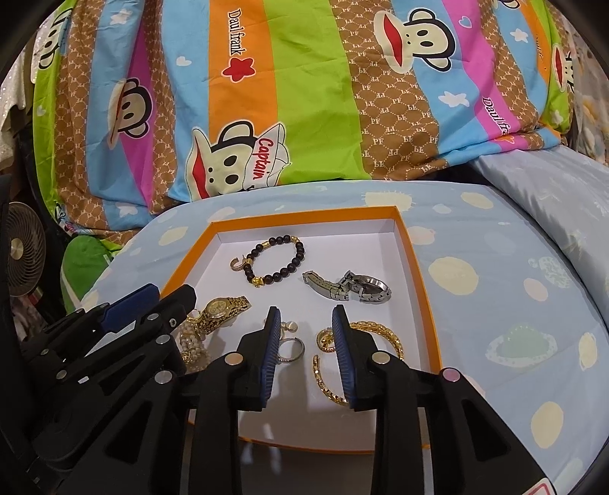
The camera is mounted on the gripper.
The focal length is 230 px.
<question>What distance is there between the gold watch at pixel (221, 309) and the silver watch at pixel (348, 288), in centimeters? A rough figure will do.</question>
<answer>10 cm</answer>
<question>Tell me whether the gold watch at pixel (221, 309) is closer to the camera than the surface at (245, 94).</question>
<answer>yes</answer>
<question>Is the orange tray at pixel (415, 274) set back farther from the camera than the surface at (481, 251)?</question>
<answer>no</answer>
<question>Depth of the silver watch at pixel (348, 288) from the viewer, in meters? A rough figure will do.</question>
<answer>0.18 m</answer>
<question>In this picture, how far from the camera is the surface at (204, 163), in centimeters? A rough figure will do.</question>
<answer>39 cm</answer>
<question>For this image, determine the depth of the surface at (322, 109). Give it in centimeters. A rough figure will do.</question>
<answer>36 cm</answer>
